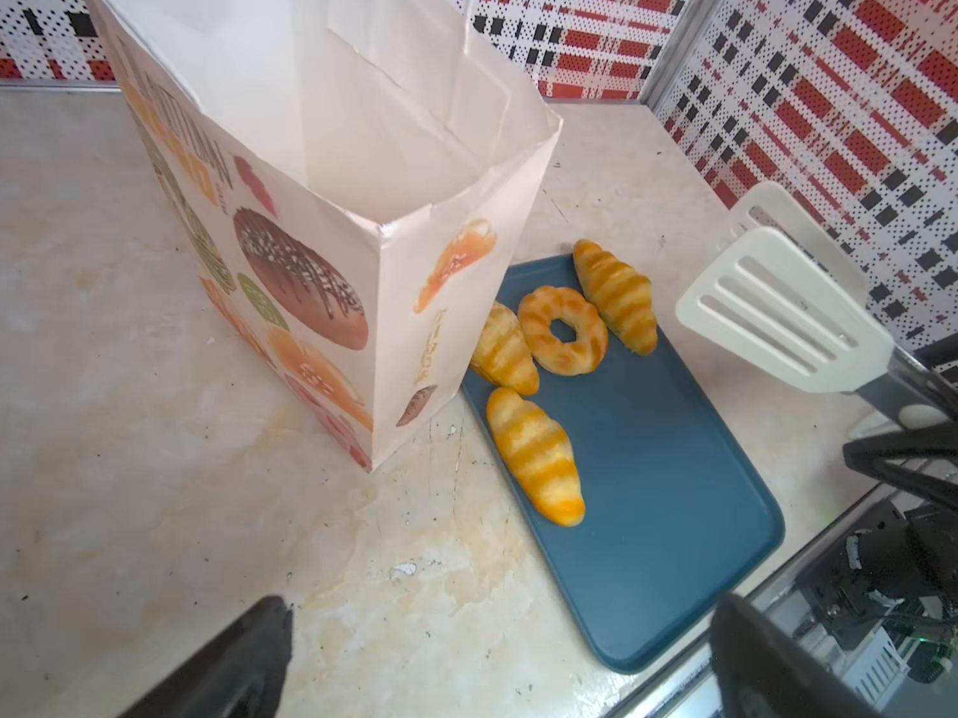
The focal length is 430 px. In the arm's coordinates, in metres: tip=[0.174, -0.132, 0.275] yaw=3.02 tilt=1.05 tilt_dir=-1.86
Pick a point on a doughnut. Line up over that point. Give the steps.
Doughnut: at (569, 359)
Where the gripper would land: (390, 655)
Gap right in the image ≈ 0.148 m
Gap up in the image ≈ 0.242 m
Image right, in the arm's axes = (cos(yaw), sin(yaw)) = (cos(3.02), sin(3.02)) = (-0.993, 0.121)
Image up, in the arm's axes = (-sin(yaw), cos(yaw)) = (-0.121, -0.993)
Move = gap right × image right + gap up × image up = 0.148 × (-0.993, 0.121) + 0.242 × (-0.121, -0.993) = (-0.176, -0.222) m
New position = tip + move = (0.174, -0.132) + (-0.176, -0.222) = (-0.002, -0.354) m
Distance to move = √((-0.176)² + (-0.222)²) = 0.283 m
Already lined up (within 0.02 m)? 0.283 ≥ 0.02, so no
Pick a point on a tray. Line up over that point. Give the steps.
Tray: at (680, 525)
Where the gripper would land: (390, 655)
Gap right in the image ≈ 0.267 m
Gap up in the image ≈ 0.102 m
Image right, in the arm's axes = (cos(yaw), sin(yaw)) = (cos(3.02), sin(3.02)) = (-0.993, 0.121)
Image up, in the arm's axes = (-sin(yaw), cos(yaw)) = (-0.121, -0.993)
Move = gap right × image right + gap up × image up = 0.267 × (-0.993, 0.121) + 0.102 × (-0.121, -0.993) = (-0.277, -0.069) m
New position = tip + move = (0.174, -0.132) + (-0.277, -0.069) = (-0.103, -0.201) m
Distance to move = √((-0.277)² + (-0.069)²) = 0.285 m
Already lined up (within 0.02 m)? 0.285 ≥ 0.02, so no
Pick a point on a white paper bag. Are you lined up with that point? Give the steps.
White paper bag: at (351, 140)
Where the gripper would land: (390, 655)
Gap right in the image ≈ -0.078 m
Gap up in the image ≈ 0.292 m
Image right, in the arm's axes = (cos(yaw), sin(yaw)) = (cos(3.02), sin(3.02)) = (-0.993, 0.121)
Image up, in the arm's axes = (-sin(yaw), cos(yaw)) = (-0.121, -0.993)
Move = gap right × image right + gap up × image up = -0.078 × (-0.993, 0.121) + 0.292 × (-0.121, -0.993) = (0.042, -0.299) m
New position = tip + move = (0.174, -0.132) + (0.042, -0.299) = (0.216, -0.431) m
Distance to move = √(0.042² + (-0.299)²) = 0.302 m
Lined up (within 0.02 m)? 0.302 ≥ 0.02, so no
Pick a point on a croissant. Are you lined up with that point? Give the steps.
Croissant: at (616, 287)
Where the gripper would land: (390, 655)
Gap right in the image ≈ 0.205 m
Gap up in the image ≈ 0.332 m
Image right, in the arm's axes = (cos(yaw), sin(yaw)) = (cos(3.02), sin(3.02)) = (-0.993, 0.121)
Image up, in the arm's axes = (-sin(yaw), cos(yaw)) = (-0.121, -0.993)
Move = gap right × image right + gap up × image up = 0.205 × (-0.993, 0.121) + 0.332 × (-0.121, -0.993) = (-0.244, -0.305) m
New position = tip + move = (0.174, -0.132) + (-0.244, -0.305) = (-0.070, -0.437) m
Distance to move = √((-0.244)² + (-0.305)²) = 0.391 m
Lined up (within 0.02 m)? 0.391 ≥ 0.02, so no
